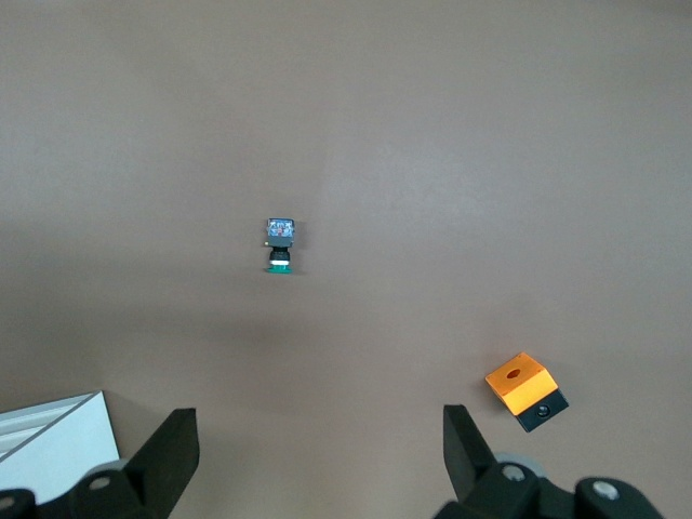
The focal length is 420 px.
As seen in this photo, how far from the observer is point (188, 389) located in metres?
0.643

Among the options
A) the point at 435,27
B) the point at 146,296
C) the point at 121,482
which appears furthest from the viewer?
the point at 146,296

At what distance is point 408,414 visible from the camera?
65.0 centimetres

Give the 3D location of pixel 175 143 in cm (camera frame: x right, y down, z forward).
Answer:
(-25.1, -17.1, 60.4)

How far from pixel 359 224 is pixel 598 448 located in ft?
1.704

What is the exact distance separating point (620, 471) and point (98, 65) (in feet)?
3.297

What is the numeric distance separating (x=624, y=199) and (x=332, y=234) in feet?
1.431

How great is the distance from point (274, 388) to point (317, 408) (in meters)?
0.073

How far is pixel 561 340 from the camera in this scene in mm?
638

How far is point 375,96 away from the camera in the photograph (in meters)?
0.598

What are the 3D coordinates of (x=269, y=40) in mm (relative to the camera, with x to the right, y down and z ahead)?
(-112, -313, 589)

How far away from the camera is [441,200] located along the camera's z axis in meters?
0.615

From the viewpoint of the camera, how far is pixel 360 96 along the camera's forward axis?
0.598 meters

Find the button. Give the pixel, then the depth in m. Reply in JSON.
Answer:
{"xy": [280, 247], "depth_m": 0.598}

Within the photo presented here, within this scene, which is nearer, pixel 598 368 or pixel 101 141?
pixel 101 141

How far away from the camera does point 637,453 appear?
658 millimetres

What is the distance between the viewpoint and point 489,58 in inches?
23.35

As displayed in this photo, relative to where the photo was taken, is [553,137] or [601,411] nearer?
[553,137]
